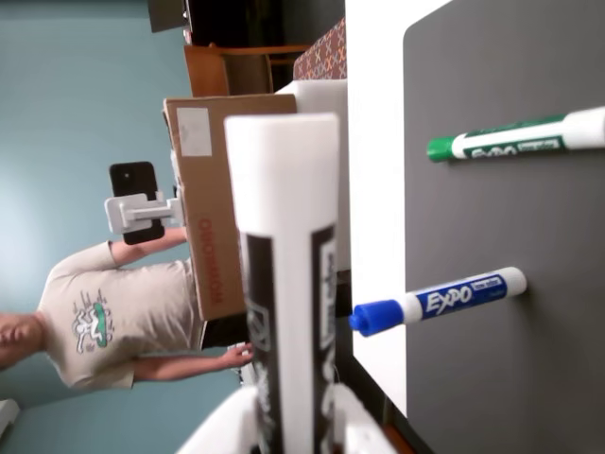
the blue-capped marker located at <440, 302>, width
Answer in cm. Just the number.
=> 1.5
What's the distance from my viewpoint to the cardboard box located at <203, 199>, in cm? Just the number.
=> 58.7
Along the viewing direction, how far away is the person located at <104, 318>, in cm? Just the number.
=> 99.7
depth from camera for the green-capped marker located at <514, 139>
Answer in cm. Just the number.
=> 18.5
